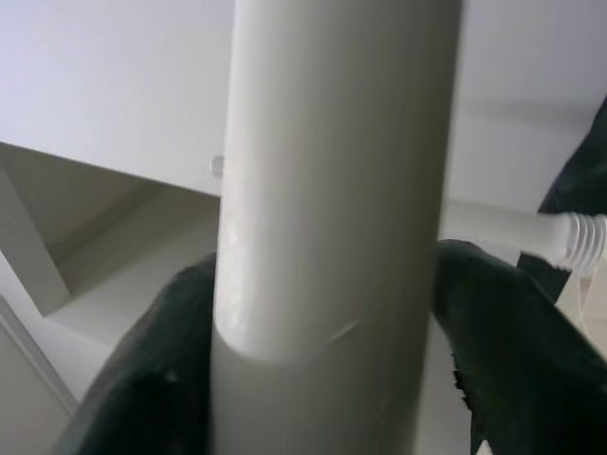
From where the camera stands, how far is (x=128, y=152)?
0.835 m

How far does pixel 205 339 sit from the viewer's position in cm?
6.3

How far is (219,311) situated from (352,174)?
0.031m

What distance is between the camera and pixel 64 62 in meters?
0.779

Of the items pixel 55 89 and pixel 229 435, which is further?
pixel 55 89

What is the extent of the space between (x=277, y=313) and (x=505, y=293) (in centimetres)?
4.0

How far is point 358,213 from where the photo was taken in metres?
0.058

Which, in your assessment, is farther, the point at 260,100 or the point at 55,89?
the point at 55,89

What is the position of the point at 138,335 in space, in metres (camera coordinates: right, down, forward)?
(-0.026, 0.018, 0.061)

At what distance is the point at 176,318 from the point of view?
2.49 inches

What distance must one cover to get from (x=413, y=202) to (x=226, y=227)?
30 millimetres

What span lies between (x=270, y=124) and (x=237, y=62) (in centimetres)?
1.4

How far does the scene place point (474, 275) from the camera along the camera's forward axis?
0.235 feet

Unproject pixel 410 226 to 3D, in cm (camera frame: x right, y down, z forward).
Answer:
(1.7, 0.1, 6.0)

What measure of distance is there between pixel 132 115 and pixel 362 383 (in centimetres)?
83.6

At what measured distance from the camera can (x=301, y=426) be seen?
0.059 metres

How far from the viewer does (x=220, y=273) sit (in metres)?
0.065

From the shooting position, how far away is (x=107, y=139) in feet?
2.758

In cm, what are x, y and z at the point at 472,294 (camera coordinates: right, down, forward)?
(3.1, 1.3, 7.0)

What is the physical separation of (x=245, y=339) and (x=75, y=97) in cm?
93.6

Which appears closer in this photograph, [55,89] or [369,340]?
[369,340]
